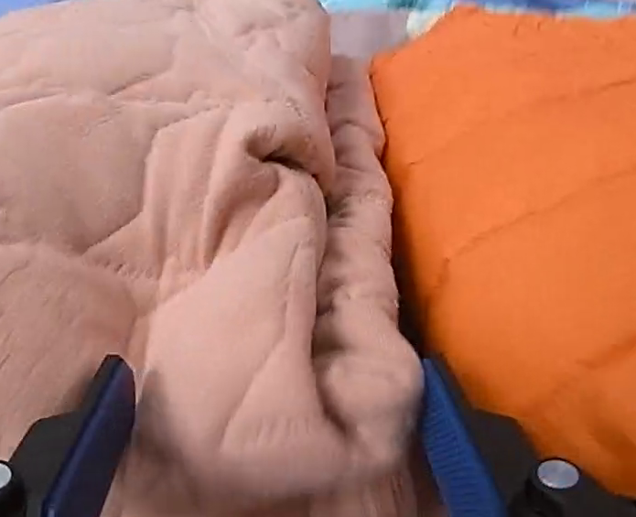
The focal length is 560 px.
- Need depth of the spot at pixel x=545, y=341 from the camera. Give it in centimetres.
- Around 13.9 cm.
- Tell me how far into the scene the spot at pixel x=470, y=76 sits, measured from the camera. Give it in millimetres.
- Around 254 mm.
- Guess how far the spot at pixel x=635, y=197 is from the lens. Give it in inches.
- Around 6.3 in.
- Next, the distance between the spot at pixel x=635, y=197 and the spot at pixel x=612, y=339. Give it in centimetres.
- Around 5.6 cm.
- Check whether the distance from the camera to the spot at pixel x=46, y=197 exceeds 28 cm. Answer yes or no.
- No.
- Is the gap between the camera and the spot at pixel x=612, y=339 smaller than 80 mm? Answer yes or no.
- No.
